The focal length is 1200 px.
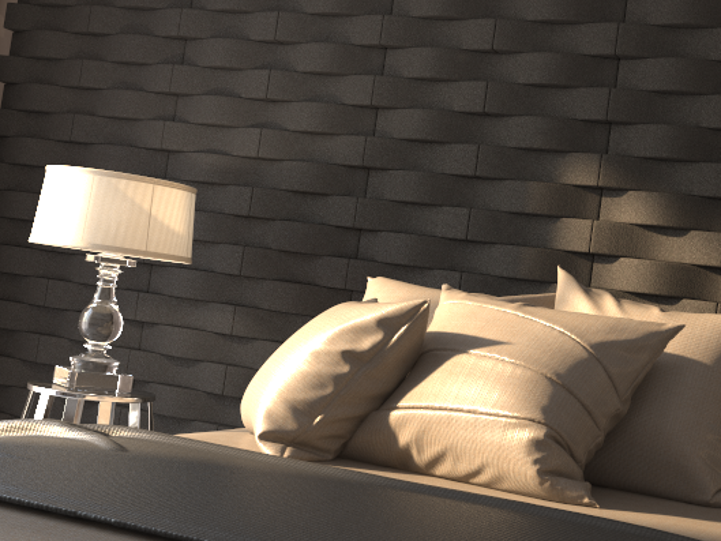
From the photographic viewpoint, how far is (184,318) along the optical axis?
421 centimetres

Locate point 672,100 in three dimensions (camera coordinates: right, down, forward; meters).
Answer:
(0.91, -0.50, 3.43)

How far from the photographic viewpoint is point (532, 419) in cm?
242

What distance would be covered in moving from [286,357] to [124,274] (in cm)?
177

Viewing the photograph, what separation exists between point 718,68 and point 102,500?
2243mm

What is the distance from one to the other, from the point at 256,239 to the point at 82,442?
1757 millimetres

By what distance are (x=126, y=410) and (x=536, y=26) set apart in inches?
74.9

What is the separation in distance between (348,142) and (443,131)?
34 cm

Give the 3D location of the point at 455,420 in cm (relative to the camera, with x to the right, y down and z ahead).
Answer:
(20, 31, 249)

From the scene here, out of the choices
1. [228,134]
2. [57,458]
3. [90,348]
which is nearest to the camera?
[57,458]

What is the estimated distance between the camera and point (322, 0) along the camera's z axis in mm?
4009

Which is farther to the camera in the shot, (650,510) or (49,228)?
(49,228)

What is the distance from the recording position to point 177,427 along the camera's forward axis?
4.18 metres

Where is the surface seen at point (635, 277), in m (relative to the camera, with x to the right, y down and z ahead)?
(0.80, 0.02, 3.41)

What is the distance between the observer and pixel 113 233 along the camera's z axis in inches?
138

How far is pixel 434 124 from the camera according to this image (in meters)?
3.77

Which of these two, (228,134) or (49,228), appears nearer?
(49,228)

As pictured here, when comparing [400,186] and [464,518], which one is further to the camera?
[400,186]

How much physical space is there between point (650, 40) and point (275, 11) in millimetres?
1312

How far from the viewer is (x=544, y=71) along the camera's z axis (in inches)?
142

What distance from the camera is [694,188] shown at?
336 cm

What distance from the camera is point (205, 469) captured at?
221 cm

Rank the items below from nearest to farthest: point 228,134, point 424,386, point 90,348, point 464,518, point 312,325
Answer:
1. point 464,518
2. point 424,386
3. point 312,325
4. point 90,348
5. point 228,134
